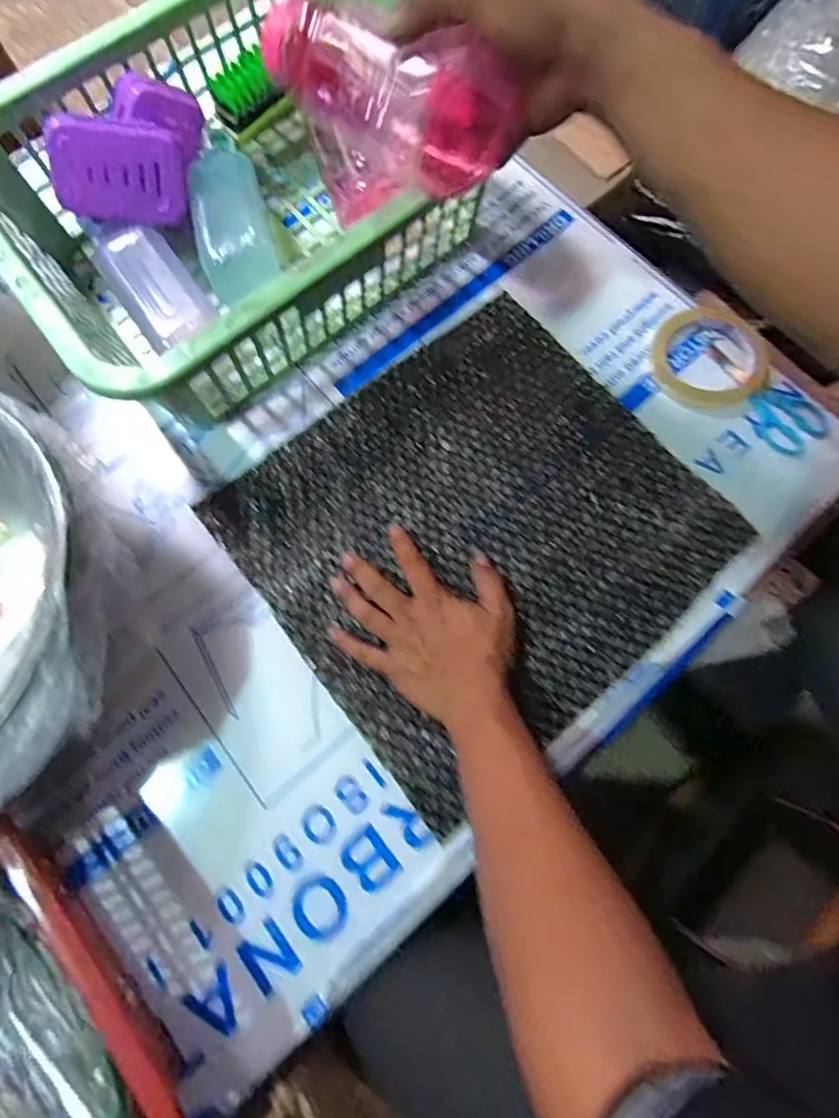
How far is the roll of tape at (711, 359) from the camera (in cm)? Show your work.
Edge pixels: (650, 361), (771, 362)
Actual span ≈ 11.2 cm
Span in the image = √((771 − 650)² + (362 − 361)²) = 121 px
Focal length ≈ 580 px
Distance = focal length × actual span ÷ span in the image = 580 × 11.2 ÷ 121 = 53.7 cm
